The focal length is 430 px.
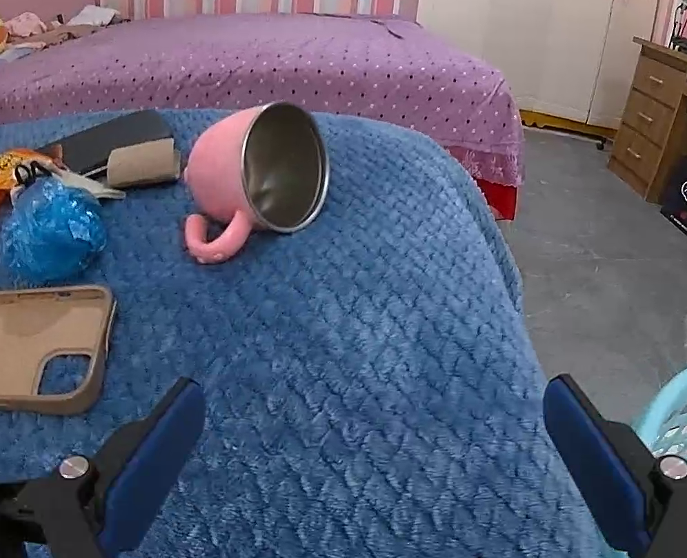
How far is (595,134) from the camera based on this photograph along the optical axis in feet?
7.450

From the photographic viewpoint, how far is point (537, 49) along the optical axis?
199.7cm

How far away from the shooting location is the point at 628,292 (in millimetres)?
1056

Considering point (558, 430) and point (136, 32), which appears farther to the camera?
point (136, 32)

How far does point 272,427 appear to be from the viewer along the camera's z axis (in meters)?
0.154

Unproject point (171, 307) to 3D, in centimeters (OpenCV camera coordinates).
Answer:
(-8.7, 1.5, 20.2)

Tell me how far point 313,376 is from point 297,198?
0.139m

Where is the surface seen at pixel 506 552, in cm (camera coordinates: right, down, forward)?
(5.3, 9.4, 11.5)

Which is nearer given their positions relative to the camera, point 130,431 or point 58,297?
point 130,431

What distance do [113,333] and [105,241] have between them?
2.77 inches

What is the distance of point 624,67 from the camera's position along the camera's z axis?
1.992 meters

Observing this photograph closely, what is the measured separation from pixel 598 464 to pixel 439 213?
0.756ft

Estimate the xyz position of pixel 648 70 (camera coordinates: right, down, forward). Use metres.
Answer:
(1.453, -0.991, 1.464)

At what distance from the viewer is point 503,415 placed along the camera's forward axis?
162 millimetres

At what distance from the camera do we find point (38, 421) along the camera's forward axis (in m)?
0.140

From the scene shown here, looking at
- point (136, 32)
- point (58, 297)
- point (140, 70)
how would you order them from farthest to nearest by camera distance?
point (136, 32), point (140, 70), point (58, 297)

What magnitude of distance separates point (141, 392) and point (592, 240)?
147.0 cm

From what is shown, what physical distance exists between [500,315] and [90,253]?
9.00 inches

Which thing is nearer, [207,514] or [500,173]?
[207,514]

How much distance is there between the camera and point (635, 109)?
161.4cm

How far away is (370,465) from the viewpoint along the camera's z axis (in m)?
0.143

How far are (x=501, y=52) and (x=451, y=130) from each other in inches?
61.83

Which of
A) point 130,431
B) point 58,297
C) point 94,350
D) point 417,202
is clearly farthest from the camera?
point 417,202
